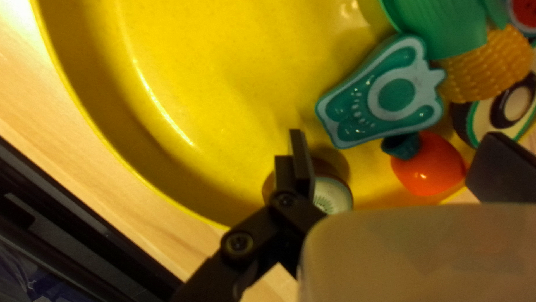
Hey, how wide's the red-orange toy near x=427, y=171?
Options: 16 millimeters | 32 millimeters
32 millimeters
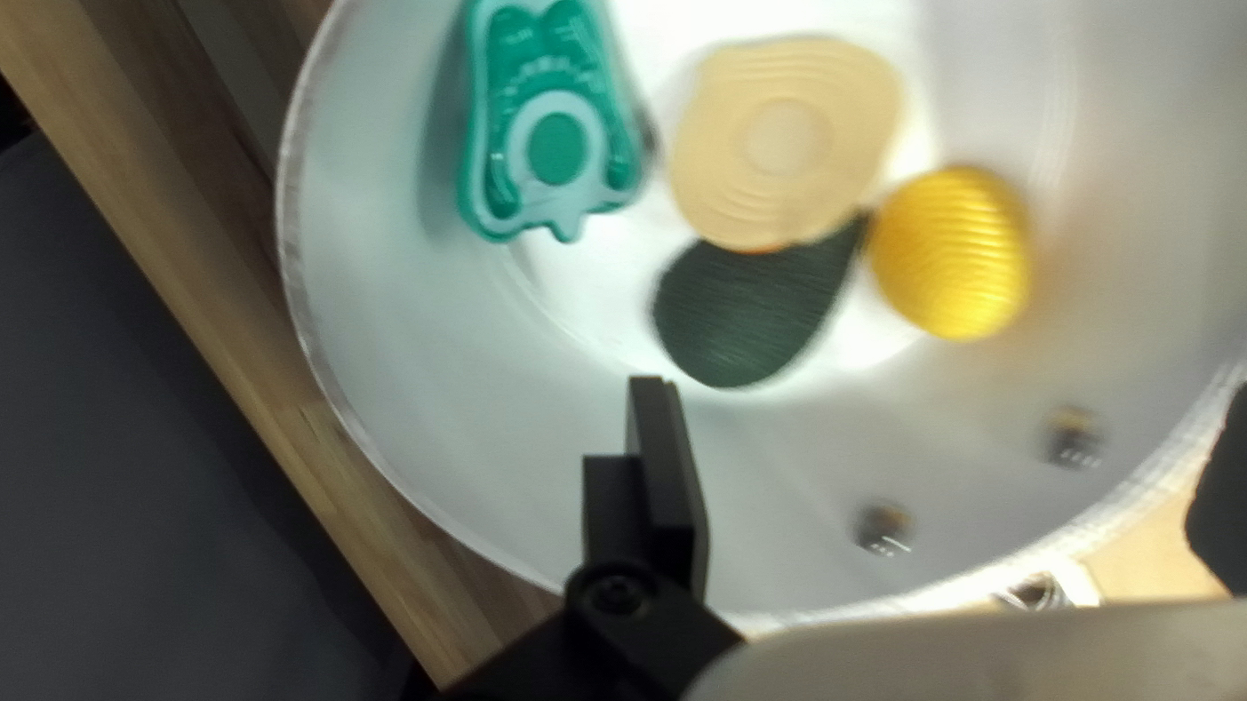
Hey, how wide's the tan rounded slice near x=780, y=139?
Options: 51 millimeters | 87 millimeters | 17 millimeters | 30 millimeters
51 millimeters
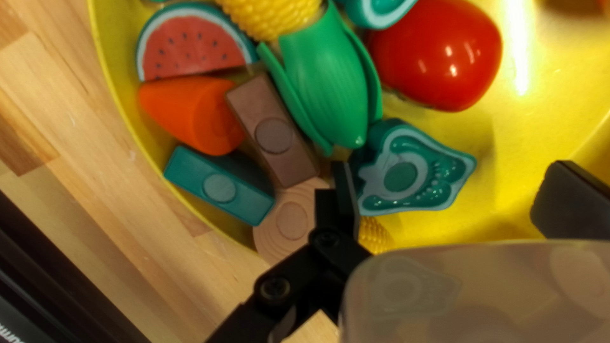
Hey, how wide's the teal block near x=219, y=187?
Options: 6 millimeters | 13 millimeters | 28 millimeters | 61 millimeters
28 millimeters
